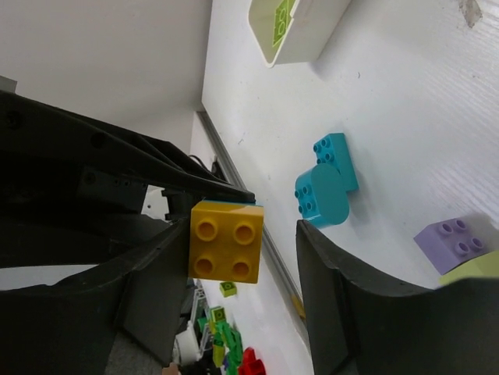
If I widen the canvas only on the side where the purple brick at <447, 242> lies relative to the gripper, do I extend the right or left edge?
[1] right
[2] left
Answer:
1
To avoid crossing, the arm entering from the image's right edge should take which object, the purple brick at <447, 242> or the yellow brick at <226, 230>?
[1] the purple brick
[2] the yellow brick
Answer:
1
